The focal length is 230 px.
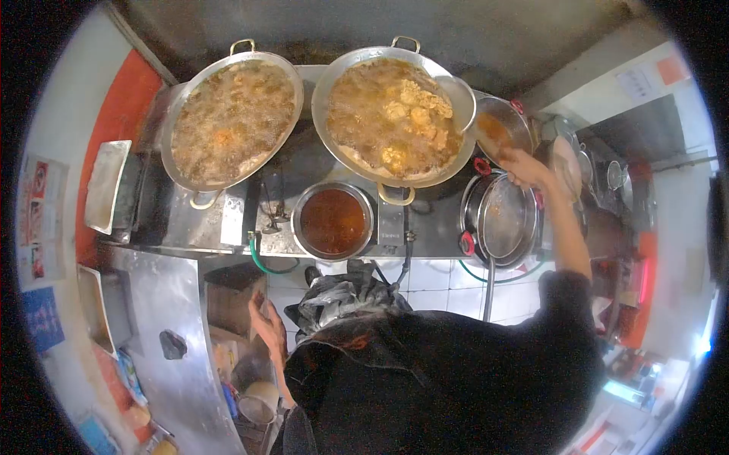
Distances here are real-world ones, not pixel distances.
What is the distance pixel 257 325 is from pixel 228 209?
0.42 metres

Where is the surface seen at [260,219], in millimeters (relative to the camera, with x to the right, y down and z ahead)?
(-393, -35, 759)

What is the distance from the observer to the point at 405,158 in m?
0.60

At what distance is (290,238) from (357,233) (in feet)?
0.77

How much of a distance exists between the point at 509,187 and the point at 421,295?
1017mm

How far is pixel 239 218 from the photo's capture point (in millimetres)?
682

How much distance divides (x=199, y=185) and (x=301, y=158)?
402 millimetres

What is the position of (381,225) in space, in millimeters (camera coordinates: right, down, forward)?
(32, -12, 751)

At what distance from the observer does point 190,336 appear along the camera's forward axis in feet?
1.66

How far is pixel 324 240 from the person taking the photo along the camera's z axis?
75.2 cm

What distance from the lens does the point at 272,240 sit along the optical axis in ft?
2.47

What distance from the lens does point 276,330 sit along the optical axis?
47.1 cm

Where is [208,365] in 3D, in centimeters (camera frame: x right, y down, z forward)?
(-53.4, 44.7, 51.7)

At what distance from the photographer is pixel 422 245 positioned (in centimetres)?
81.4

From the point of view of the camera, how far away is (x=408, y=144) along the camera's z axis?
600mm

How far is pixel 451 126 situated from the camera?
0.62 meters
